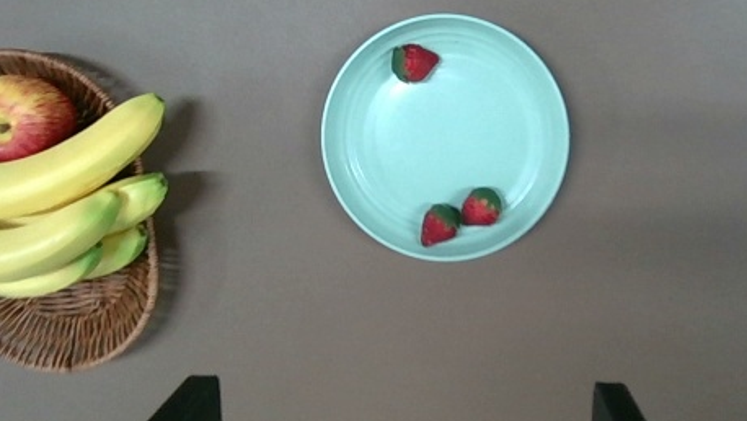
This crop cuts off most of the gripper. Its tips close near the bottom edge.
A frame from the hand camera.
### whats the distance to the plate seen at [406, 147] from the gripper fingers
378 millimeters

### Along the direction of approach, how far does the red strawberry seen at [415, 61] lie ahead of the tips?
342 millimeters

### How far above or below the gripper's pointing line is the red strawberry seen at [415, 61] in the wrist camera image?
up: 124 millimeters

